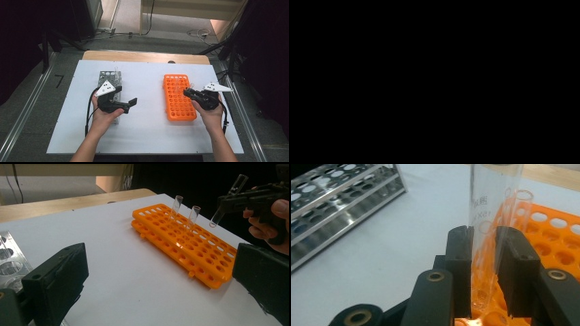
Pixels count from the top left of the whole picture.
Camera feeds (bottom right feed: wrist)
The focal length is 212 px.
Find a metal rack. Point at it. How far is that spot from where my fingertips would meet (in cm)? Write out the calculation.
Where the fingertips would meet: pixel (484, 258), depth ≈ 11.2 cm
Metal rack: pixel (319, 197), depth ≈ 28.6 cm
Forward = object depth − fingertip depth = 28.6 − 11.2 = 17.4 cm
Right of the fingertips ≈ -21.1 cm
Down from the fingertips ≈ -7.3 cm
Straight-line distance = √(forward² + right² + down²) = √(17.4² + (-21.1)² + (-7.3)²) = 28.3 cm
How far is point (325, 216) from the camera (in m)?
0.304
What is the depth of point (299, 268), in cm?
30.0
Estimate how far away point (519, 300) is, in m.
0.081
